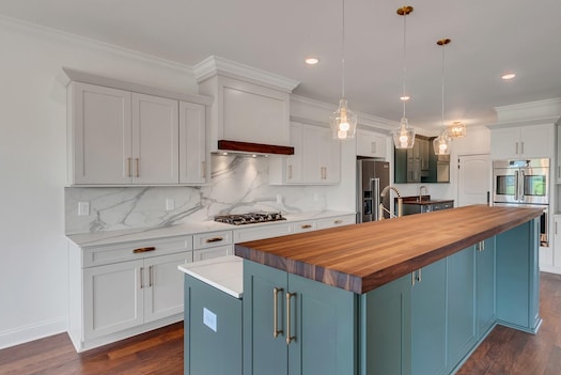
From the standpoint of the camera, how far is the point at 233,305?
1583 millimetres

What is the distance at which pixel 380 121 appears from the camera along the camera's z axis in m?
6.14

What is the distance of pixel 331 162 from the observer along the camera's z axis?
4.82m

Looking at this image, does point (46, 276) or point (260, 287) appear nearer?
point (260, 287)

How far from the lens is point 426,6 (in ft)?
7.24

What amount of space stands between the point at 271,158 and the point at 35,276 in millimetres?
2695

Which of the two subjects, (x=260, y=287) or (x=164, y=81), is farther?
(x=164, y=81)

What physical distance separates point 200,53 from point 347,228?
2.28m

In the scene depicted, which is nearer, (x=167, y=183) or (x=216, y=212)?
(x=167, y=183)

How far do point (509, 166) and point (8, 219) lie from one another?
243 inches

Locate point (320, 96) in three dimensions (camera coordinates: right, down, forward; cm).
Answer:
(58, -132, 464)

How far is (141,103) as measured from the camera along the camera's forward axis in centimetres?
300

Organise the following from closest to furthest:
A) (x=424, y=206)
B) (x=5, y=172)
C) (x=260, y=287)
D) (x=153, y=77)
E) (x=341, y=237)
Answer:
(x=260, y=287) < (x=341, y=237) < (x=5, y=172) < (x=153, y=77) < (x=424, y=206)

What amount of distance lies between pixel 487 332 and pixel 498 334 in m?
0.09

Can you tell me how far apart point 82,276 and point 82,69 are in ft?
5.87

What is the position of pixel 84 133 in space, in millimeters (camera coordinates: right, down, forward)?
(-1591, -450, 2721)

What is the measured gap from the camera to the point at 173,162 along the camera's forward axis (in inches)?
127

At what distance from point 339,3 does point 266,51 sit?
1.02 m

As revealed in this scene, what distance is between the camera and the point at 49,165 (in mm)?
2860

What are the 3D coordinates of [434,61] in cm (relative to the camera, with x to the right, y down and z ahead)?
(157, -129, 321)

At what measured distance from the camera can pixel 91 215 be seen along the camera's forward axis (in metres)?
3.02

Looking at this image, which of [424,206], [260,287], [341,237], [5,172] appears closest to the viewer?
[260,287]

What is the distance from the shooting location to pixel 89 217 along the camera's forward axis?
3.01 meters
